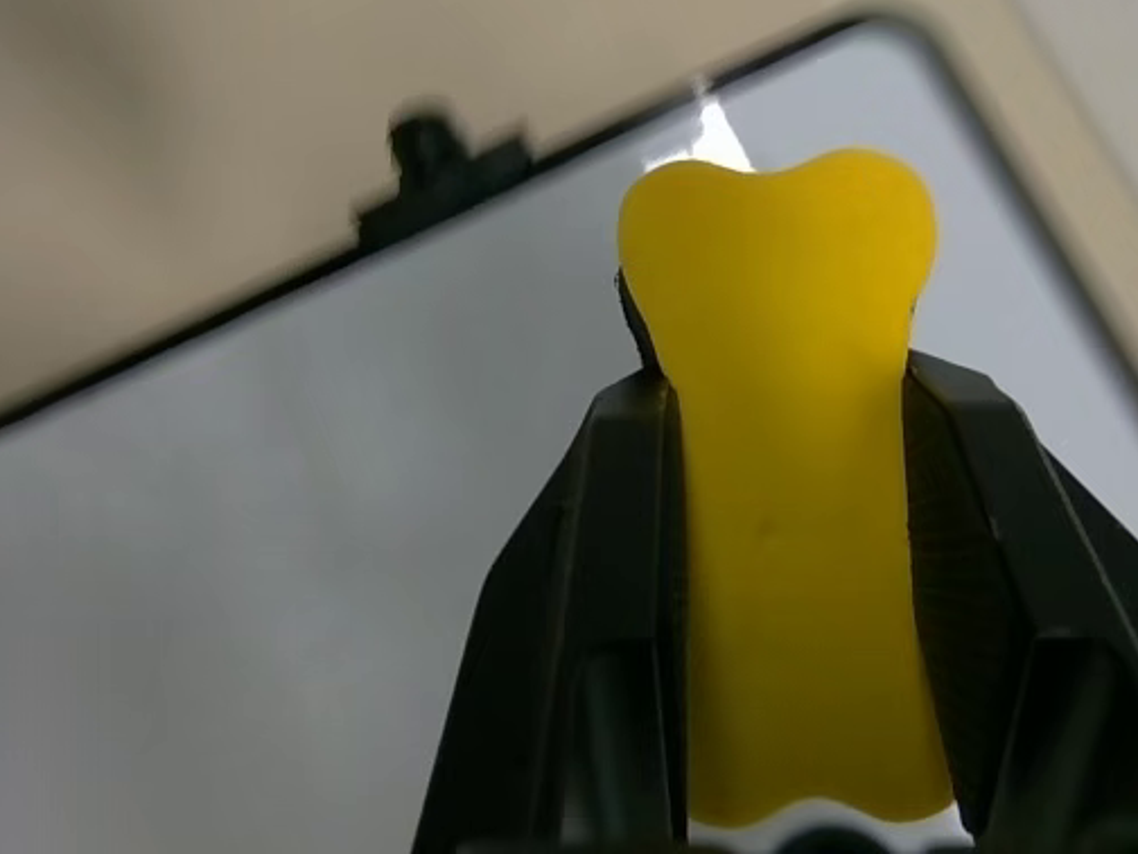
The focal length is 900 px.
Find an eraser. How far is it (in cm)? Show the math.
Pixel: (782, 513)
Endpoints: (775, 172), (792, 802)
Span in pixels = sqrt((792 - 775)^2 + (802 - 172)^2) = 630 px
True span: about 6.3 cm
Depth = focal length * true span / span in pixels = 900 * 6.3 / 630 = 9.0 cm
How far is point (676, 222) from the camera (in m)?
0.10
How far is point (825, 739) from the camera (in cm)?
8.3
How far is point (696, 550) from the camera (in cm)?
8.7
